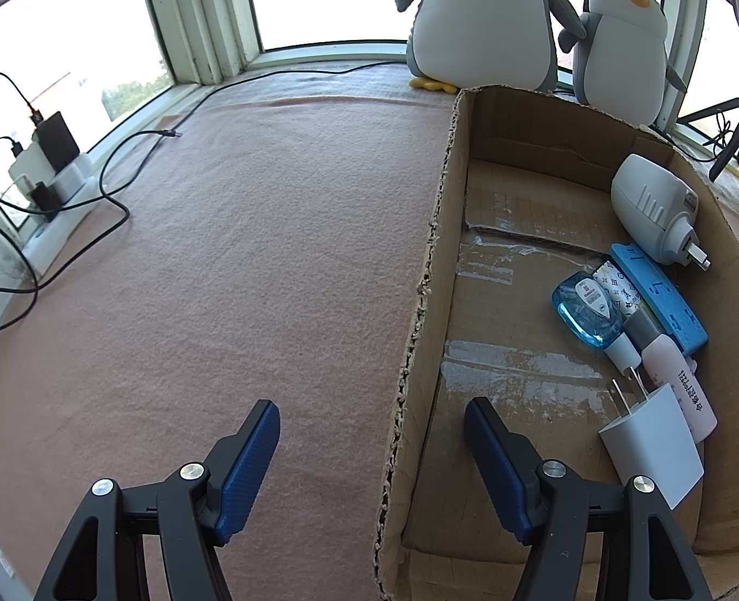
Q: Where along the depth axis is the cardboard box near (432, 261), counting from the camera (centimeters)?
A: roughly 9.3 centimeters
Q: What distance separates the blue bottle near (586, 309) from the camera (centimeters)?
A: roughly 12.8 centimeters
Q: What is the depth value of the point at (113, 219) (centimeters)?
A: roughly 23.2 centimeters
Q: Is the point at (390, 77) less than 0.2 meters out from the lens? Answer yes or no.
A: no
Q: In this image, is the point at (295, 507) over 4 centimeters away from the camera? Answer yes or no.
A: yes
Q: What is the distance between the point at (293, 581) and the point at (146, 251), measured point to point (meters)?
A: roughly 0.223 meters
